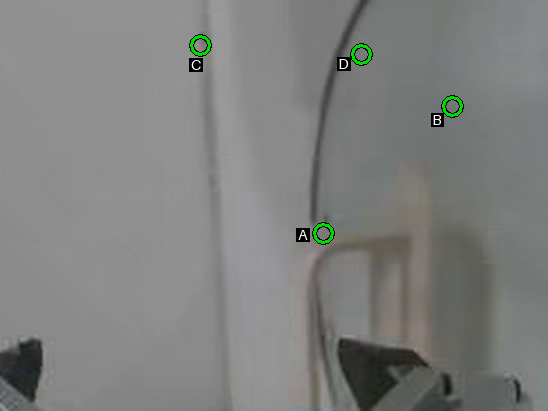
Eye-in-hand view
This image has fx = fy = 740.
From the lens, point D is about 34.8 centimeters away.
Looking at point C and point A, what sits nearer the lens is point A.
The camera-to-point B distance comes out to 28.5 centimeters.
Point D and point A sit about 10.8 centimeters from each other.
